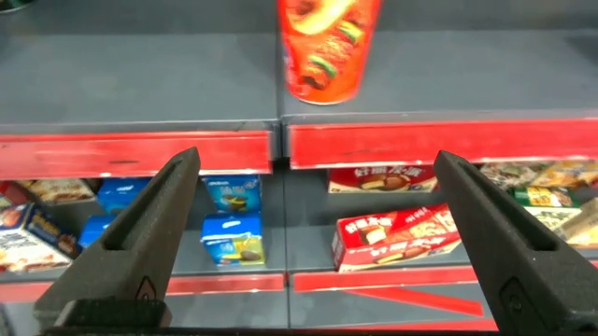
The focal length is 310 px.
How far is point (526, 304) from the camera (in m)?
0.075
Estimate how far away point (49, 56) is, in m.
0.313
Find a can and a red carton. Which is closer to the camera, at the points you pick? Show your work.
Can: at (329, 26), depth: about 21.3 cm
Red carton: at (393, 237), depth: about 50.9 cm
Depths: 21.3 < 50.9
Closer: can
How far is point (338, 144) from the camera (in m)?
0.262
